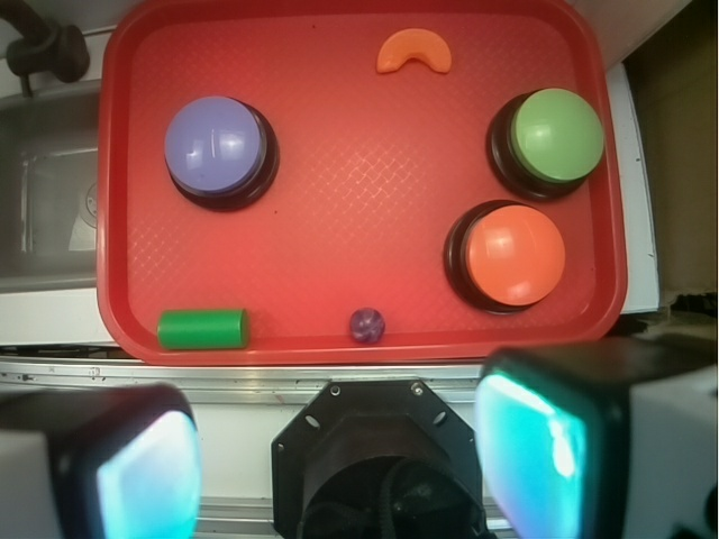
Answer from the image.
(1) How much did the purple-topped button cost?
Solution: I can't tell its price from the photo.
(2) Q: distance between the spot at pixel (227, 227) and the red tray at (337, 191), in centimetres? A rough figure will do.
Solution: 9cm.
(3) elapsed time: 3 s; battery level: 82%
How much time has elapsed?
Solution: 3 seconds
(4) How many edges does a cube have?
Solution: 12 edges
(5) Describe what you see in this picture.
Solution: A red tray beside a metal sink holds three round buttons with purple, green and orange tops, along with a green cylinder, an orange arch-shaped piece and a small purple ball-like object, with parts of a gripper in the foreground.
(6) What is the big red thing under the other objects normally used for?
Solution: It is a tray, normally used for carrying or holding food and other items.
